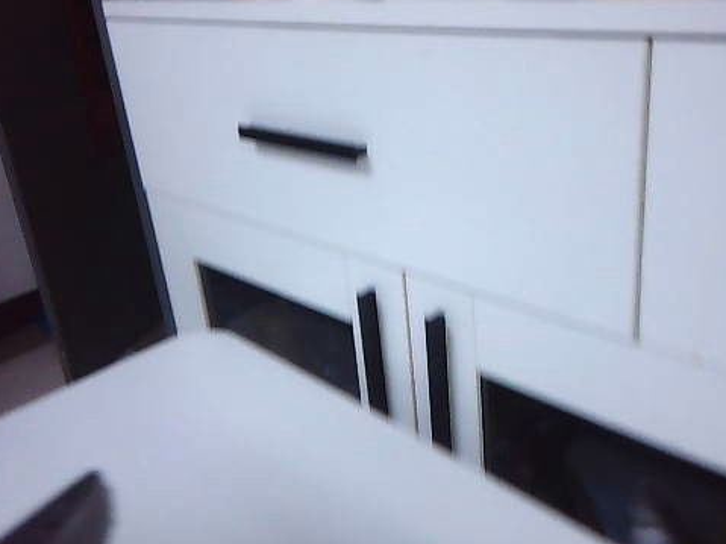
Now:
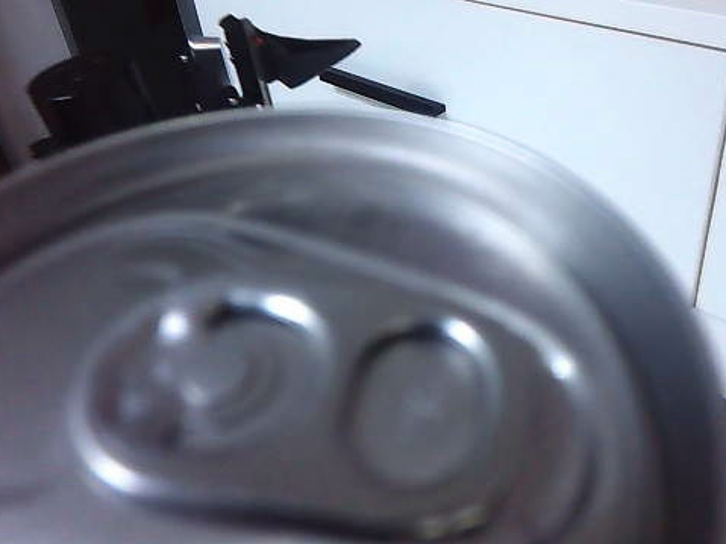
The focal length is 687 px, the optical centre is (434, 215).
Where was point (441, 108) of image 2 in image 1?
[362, 148]
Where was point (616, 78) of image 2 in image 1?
[534, 86]
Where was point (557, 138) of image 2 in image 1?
[481, 164]
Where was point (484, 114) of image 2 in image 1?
[407, 150]
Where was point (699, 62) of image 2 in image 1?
[614, 55]
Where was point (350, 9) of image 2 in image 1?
[272, 61]
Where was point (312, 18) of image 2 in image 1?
[236, 77]
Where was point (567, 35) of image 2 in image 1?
[484, 50]
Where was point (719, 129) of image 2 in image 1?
[641, 124]
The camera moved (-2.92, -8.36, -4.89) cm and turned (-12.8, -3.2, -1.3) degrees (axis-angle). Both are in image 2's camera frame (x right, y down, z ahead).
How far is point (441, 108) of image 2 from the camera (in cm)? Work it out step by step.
In image 1: (362, 148)
Lens distortion: small
Without the rotation = (362, 148) rotated by (12.8, 3.2, 1.3) degrees = (402, -14)
Shift in y = -14 - 108 = -122 px
Pixels from centre = -14 - 215 = -229 px
Depth = (focal length * move down - pixels from centre * move ahead) / shift = (687 * (-8.36) - (-229) * (-4.89)) / (-122) = (-5743.32 - 1119.81) / (-122) = -6863.13 / (-122) = 56.3 cm
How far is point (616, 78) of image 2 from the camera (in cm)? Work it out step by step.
In image 1: (534, 86)
Lens distortion: small
Without the rotation = (534, 86) rotated by (12.8, 3.2, 1.3) degrees = (587, -82)
Shift in y = -82 - 78 = -160 px
Pixels from centre = -82 - 215 = -297 px
Depth = (focal length * move down - pixels from centre * move ahead) / shift = (687 * (-8.36) - (-297) * (-4.89)) / (-160) = (-5743.32 - 1452.33) / (-160) = -7195.65 / (-160) = 45.0 cm
